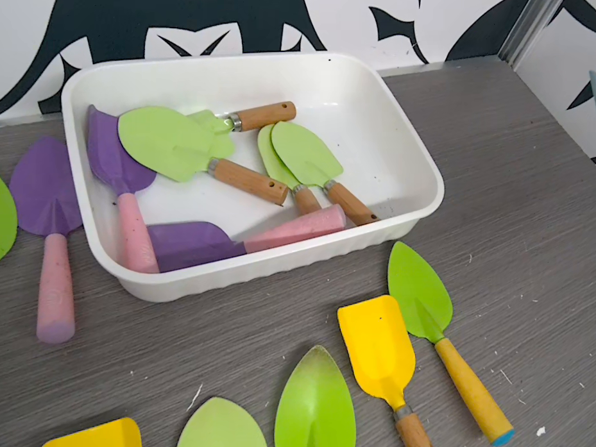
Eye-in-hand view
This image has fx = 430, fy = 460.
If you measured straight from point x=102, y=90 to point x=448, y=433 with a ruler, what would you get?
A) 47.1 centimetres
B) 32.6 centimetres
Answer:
A
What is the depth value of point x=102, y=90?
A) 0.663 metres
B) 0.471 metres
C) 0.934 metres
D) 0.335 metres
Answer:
B
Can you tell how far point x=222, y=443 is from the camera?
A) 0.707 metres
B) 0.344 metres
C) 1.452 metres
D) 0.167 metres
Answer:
B
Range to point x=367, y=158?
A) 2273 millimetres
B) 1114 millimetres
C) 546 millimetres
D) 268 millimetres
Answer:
C
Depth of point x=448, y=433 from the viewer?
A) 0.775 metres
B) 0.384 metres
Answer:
B
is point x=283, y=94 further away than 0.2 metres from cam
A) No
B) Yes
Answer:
B
